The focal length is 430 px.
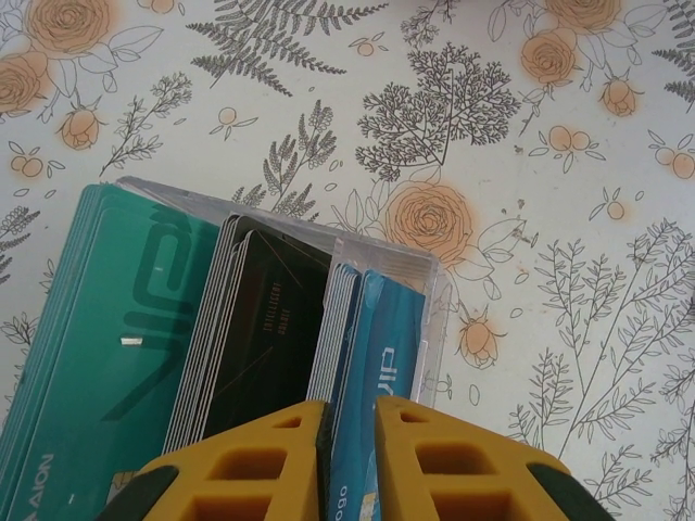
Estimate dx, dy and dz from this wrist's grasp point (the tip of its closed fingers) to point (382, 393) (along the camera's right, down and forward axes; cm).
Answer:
(1.2, 1.0, 5.0)

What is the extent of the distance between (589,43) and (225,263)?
0.696 feet

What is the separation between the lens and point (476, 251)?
0.190 meters

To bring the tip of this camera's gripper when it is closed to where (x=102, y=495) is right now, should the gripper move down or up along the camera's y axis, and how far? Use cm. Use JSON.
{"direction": "down", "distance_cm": 2.7}

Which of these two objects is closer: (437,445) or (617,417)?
(437,445)

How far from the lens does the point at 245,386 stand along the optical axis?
0.398 feet

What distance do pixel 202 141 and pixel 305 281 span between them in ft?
0.315

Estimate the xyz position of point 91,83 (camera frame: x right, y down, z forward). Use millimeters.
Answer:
(-116, -82, 195)

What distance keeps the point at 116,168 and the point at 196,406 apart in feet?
0.413

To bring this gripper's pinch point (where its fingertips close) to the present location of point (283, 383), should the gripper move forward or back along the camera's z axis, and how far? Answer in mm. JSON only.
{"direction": "forward", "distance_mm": 40}

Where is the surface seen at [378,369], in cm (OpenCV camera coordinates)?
(1.2, 3.6, 14.1)

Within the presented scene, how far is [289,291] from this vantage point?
0.134 meters

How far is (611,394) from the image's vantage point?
0.182 metres

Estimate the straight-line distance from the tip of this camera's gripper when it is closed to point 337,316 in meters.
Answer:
0.038

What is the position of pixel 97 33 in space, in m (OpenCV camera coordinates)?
(-0.116, -0.107, 0.200)

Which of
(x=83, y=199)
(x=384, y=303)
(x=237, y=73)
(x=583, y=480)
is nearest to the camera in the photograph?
(x=83, y=199)

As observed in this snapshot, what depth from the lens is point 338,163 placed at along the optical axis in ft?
0.637

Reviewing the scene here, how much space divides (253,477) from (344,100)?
17.0cm

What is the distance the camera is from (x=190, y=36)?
202mm

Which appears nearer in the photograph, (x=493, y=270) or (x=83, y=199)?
(x=83, y=199)

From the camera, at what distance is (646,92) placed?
0.686ft

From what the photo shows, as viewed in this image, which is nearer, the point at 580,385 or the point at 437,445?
the point at 437,445

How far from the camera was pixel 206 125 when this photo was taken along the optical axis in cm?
19.4

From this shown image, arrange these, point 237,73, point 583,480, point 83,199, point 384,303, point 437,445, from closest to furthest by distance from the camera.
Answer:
point 437,445
point 83,199
point 384,303
point 583,480
point 237,73

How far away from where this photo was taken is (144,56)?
0.199 meters

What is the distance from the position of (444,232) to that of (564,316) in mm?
64

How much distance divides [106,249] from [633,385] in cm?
20.9
